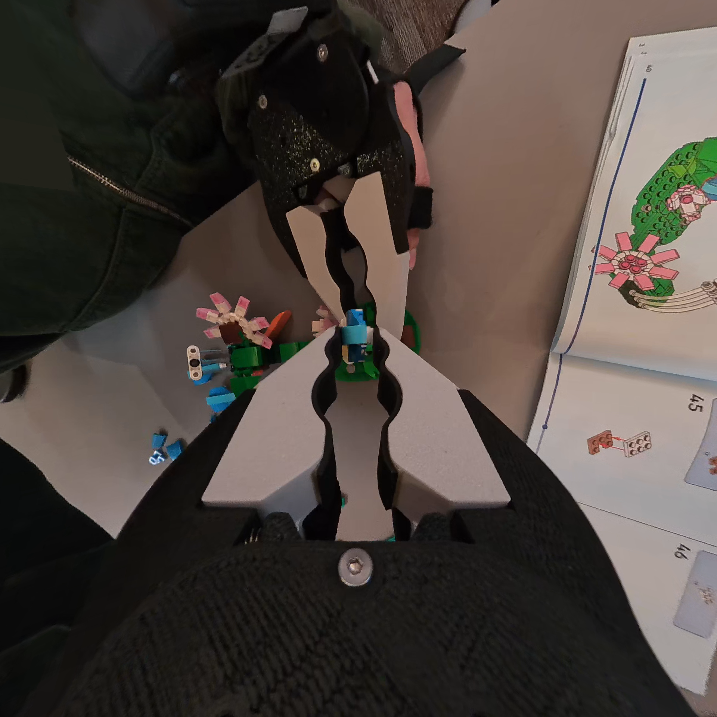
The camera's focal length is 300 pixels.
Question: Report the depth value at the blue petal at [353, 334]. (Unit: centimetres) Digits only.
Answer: 13.1

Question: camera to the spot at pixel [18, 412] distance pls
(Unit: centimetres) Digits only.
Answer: 46.8

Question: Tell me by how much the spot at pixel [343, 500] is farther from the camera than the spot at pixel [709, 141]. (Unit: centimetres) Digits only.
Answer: 10.2

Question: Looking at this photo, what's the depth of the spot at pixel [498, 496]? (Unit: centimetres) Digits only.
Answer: 6.5

